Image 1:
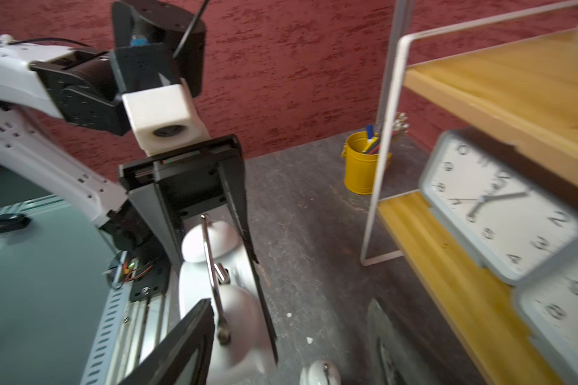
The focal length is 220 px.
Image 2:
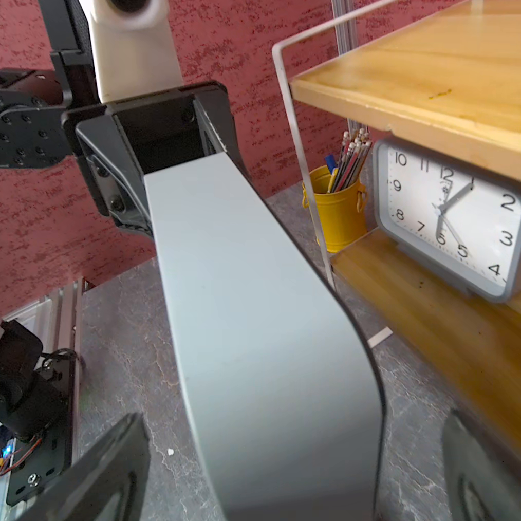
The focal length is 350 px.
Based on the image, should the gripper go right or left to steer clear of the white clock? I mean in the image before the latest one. left
